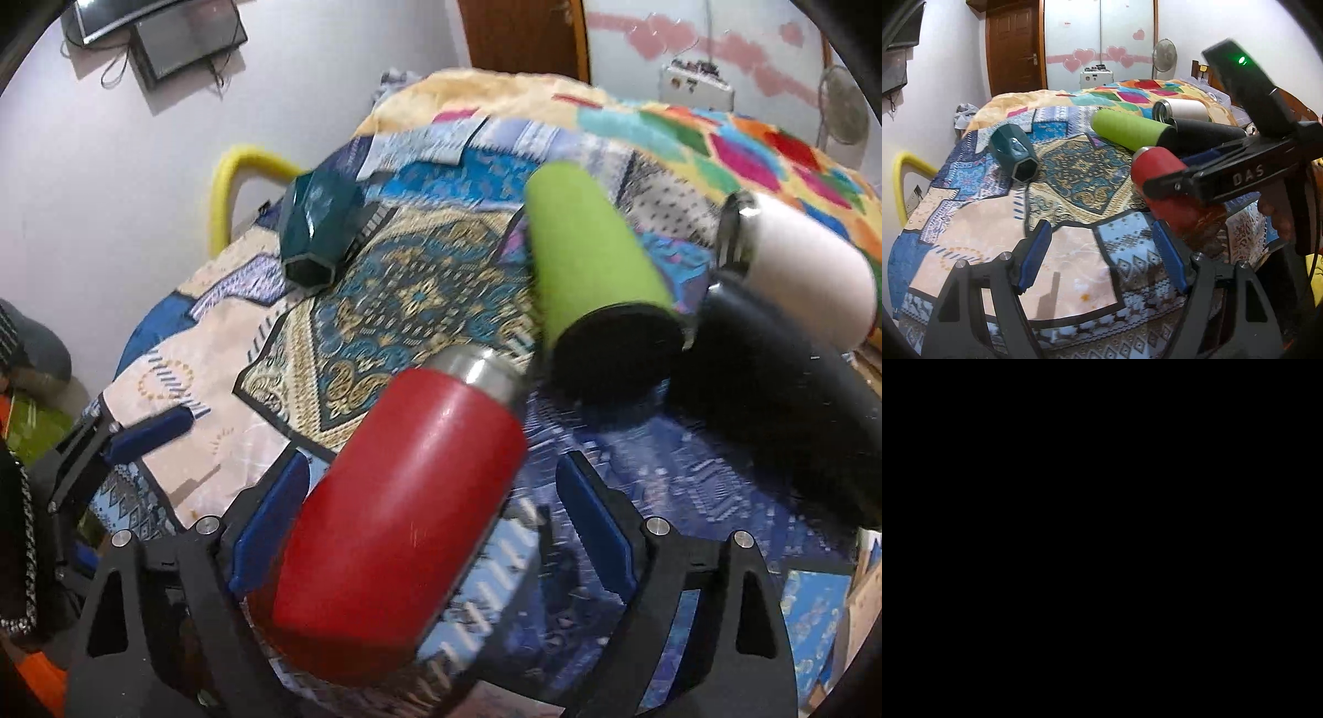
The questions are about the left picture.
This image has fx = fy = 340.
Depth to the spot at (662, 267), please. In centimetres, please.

Approximately 20.2 centimetres

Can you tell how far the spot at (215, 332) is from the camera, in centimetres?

Approximately 25.9 centimetres

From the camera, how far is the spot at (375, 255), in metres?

Approximately 0.258 metres

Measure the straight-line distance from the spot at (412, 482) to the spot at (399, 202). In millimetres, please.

Approximately 304 millimetres

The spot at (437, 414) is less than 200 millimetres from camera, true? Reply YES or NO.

YES

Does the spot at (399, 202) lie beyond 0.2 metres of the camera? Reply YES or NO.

YES

